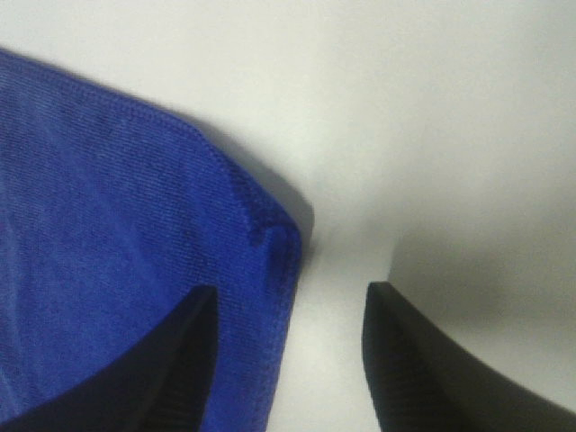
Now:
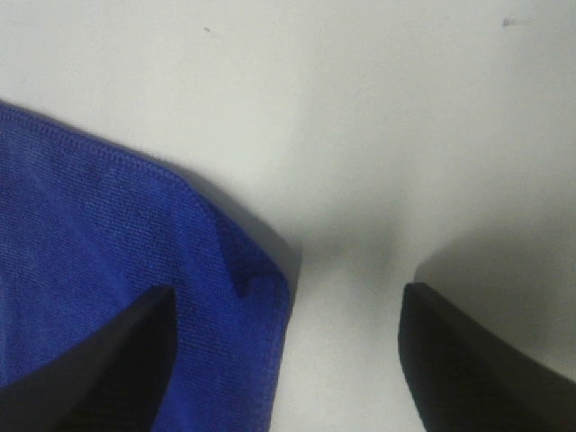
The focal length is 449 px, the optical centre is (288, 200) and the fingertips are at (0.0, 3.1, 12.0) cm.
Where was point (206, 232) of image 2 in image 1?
[219, 184]
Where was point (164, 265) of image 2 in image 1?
[175, 217]
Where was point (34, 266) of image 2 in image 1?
[45, 220]
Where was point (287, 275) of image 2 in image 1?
[300, 225]
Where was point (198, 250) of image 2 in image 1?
[210, 202]
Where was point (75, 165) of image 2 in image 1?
[86, 115]
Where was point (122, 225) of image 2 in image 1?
[134, 176]
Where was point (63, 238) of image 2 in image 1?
[74, 190]
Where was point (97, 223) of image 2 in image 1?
[109, 174]
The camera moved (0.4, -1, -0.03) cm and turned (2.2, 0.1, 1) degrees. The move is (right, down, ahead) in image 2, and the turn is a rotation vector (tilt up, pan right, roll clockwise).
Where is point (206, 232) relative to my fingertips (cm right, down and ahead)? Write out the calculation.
Match in image 1: (219, 184)
Lens distortion: small
With the camera's turn undone = (219, 184) rotated by (-2.2, -0.1, -1) degrees = (218, 202)
Parallax in y = 202 - 232 = -30 px
Pixels from centre = 202 - 200 = 2 px
Depth = (focal length × move down - pixels from centre × move ahead) / parallax = (449 × (-1) - 2 × (-0.03)) / (-30) = (-449 - (-0.06)) / (-30) = -448.94 / (-30) = 15.0 cm
Right of the camera = (x - centre x) × depth / focal length = (206 - 288) × 15.0 / 449 = -2.7 cm
Down from the camera = (y - centre y) × depth / focal length = (232 - 200) × 15.0 / 449 = 1.1 cm
From the fingertips = (right, down, depth) - fingertips = (-2.7, 1.1, 15.0) - (0.0, 3.1, 12.0) = (-2.7, -2.0, 3.0) cm
If I closed now, would that point be between the fingertips? no
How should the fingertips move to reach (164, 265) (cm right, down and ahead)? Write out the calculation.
Match in image 1: (175, 217)
Lens distortion: small
With the camera's turn undone = (175, 217) rotated by (-2.2, -0.1, -1) degrees = (174, 236)
Parallax in y = 236 - 265 = -29 px
Pixels from centre = 236 - 200 = 36 px
Depth = (focal length × move down - pixels from centre × move ahead) / parallax = (449 × (-1) - 36 × (-0.03)) / (-29) = (-449 - (-1.08)) / (-29) = -447.92 / (-29) = 15.4 cm
Right of the camera = (x - centre x) × depth / focal length = (164 - 288) × 15.4 / 449 = -4.3 cm
Down from the camera = (y - centre y) × depth / focal length = (265 - 200) × 15.4 / 449 = 2.2 cm
From the fingertips = (right, down, depth) - fingertips = (-4.3, 2.2, 15.4) - (0.0, 3.1, 12.0) = (-4.3, -0.9, 3.4) cm
If I closed now, would that point be between the fingertips? no
